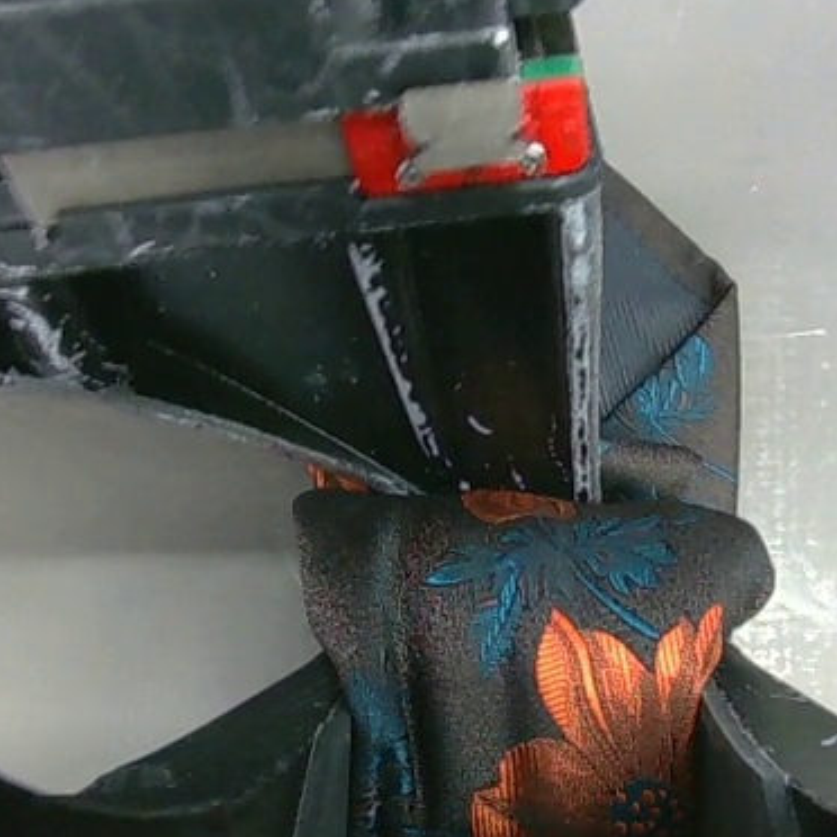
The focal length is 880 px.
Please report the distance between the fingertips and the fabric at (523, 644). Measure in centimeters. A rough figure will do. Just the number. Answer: 4
